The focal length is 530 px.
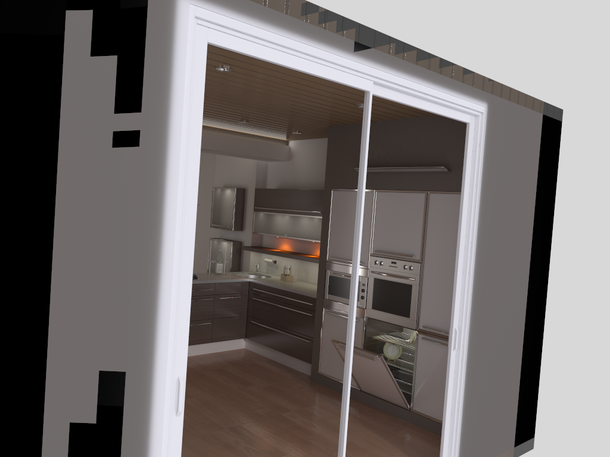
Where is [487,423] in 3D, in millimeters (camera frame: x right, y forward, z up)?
(1372, 3969, -1470)

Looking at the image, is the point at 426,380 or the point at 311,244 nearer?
the point at 426,380

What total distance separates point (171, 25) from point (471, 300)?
8.77 feet

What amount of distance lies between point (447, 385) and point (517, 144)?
6.05 ft

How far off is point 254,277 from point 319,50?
15.7 feet

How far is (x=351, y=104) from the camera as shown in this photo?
171 inches

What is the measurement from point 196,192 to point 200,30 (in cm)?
67

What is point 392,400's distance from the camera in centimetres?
478

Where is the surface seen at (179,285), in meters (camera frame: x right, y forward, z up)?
(-0.52, 2.20, -0.24)

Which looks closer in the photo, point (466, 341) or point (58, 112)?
point (58, 112)

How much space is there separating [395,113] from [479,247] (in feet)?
4.93

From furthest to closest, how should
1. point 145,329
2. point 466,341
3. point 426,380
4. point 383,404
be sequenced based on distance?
1. point 383,404
2. point 426,380
3. point 466,341
4. point 145,329

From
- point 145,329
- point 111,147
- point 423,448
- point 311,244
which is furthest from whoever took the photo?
point 311,244

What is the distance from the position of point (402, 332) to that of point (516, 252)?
1.72 metres

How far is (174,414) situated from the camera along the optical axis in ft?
7.35

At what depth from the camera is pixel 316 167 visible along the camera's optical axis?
6.56 m

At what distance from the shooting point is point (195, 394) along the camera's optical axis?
4978 millimetres

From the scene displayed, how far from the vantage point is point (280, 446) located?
13.2 feet

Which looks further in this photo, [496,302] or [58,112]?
[496,302]

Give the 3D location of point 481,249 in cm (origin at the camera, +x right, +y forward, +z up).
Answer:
(125, 373, -15)

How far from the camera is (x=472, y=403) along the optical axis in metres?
3.80

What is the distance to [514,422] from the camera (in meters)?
4.26

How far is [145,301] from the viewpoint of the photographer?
208cm
